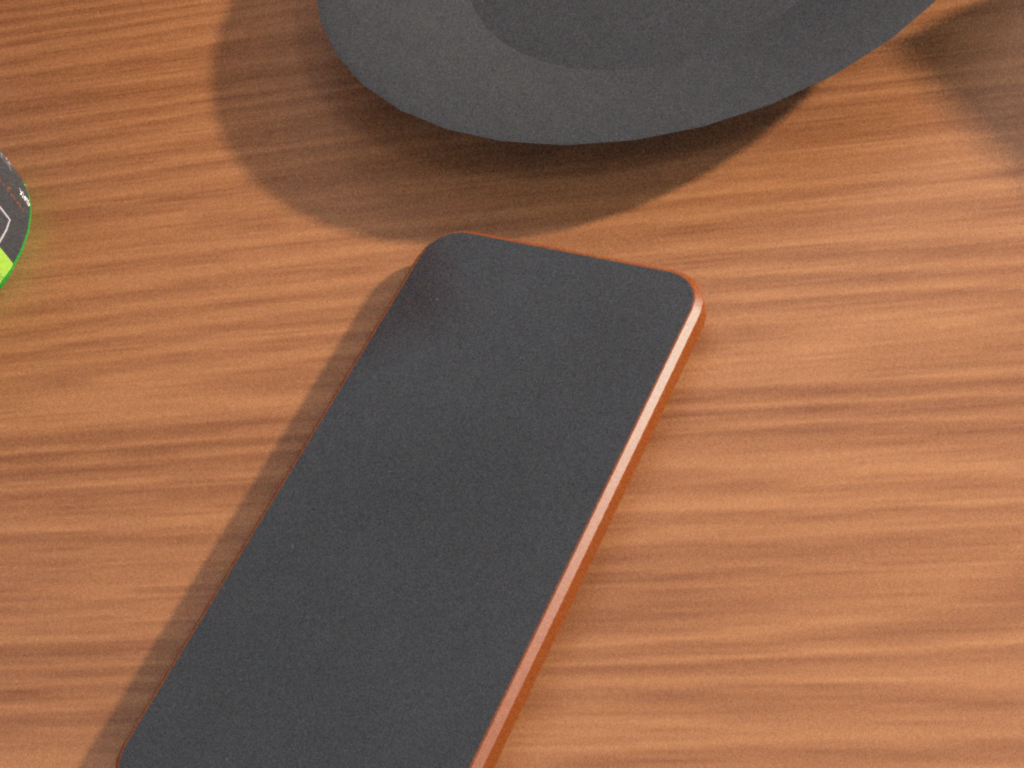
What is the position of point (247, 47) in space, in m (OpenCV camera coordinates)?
(-0.082, -0.104, 0.462)

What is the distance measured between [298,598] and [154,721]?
0.04 metres

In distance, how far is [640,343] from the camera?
0.34 m

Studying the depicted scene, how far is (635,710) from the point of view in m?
0.30

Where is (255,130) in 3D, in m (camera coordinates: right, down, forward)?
(-0.075, -0.074, 0.437)

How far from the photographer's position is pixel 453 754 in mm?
294

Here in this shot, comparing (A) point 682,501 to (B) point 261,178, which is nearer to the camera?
(A) point 682,501

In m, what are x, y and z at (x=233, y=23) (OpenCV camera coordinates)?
(-0.088, -0.114, 0.471)

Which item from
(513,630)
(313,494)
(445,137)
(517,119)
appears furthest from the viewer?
(445,137)

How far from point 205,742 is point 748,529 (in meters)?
0.12

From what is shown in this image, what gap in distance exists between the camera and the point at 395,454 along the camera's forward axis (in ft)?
1.12

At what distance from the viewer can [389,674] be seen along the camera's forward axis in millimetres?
308

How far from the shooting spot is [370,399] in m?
0.35

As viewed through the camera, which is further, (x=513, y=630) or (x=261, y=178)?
(x=261, y=178)

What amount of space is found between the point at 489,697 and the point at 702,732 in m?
0.04

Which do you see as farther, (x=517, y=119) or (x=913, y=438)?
(x=517, y=119)

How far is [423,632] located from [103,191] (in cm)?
19.5

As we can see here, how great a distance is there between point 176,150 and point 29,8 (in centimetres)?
10.9

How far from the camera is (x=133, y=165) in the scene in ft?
1.45

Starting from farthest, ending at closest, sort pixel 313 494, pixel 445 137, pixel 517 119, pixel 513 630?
pixel 445 137, pixel 517 119, pixel 313 494, pixel 513 630

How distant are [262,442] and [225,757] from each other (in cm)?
8.6

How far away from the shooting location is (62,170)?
449 millimetres

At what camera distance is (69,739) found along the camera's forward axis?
1.080ft
